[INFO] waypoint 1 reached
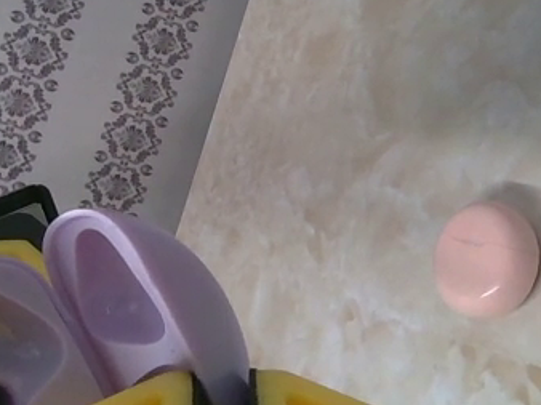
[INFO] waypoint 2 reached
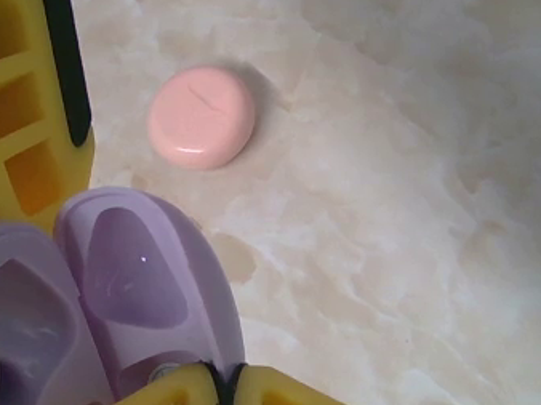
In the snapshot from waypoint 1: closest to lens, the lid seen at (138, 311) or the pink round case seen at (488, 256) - the lid
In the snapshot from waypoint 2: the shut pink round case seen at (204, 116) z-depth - 27 cm
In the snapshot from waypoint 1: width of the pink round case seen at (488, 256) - 4 cm
